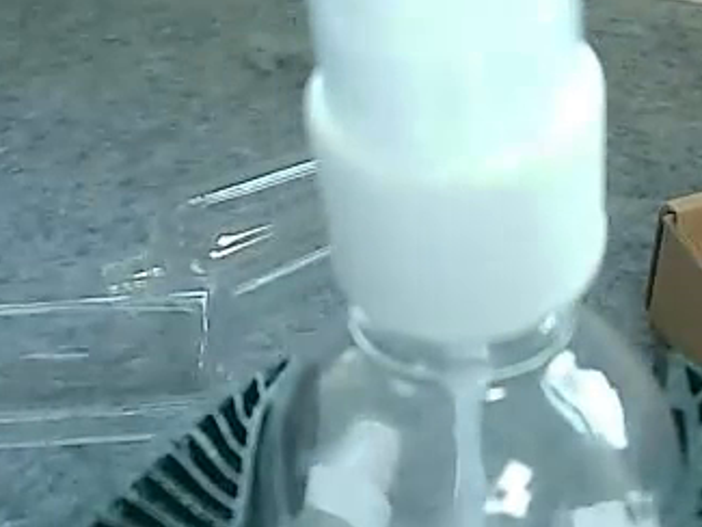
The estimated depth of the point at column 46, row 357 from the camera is 29.3 cm.
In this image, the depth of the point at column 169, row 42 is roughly 43.5 cm.
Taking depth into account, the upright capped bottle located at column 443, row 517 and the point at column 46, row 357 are 21.5 cm apart.
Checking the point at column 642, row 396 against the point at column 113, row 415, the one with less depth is the point at column 642, row 396.
